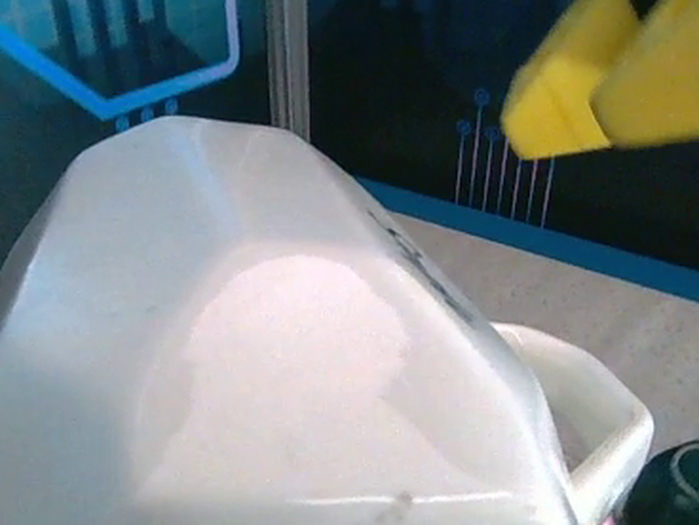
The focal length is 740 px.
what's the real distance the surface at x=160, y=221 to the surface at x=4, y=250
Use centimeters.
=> 73.5 centimeters
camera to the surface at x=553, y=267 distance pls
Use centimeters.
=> 78.6 centimeters
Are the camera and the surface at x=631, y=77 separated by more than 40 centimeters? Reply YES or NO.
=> NO
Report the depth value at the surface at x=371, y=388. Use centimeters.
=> 6.5 centimeters
